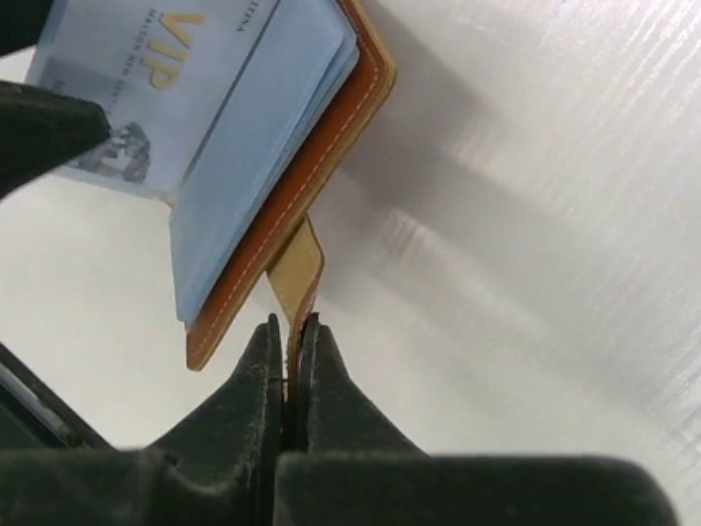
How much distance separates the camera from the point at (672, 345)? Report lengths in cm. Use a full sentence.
The camera is separated from the point at (672, 345) by 17.9 centimetres.
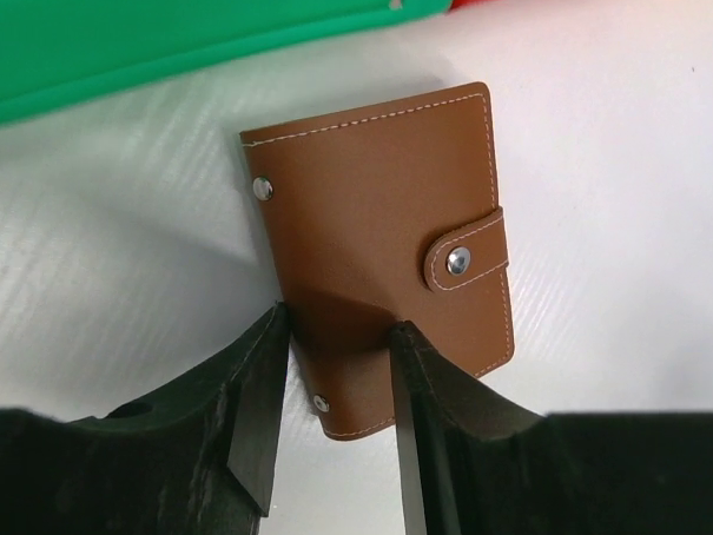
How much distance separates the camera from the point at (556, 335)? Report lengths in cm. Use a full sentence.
The camera is separated from the point at (556, 335) by 21.3 centimetres.
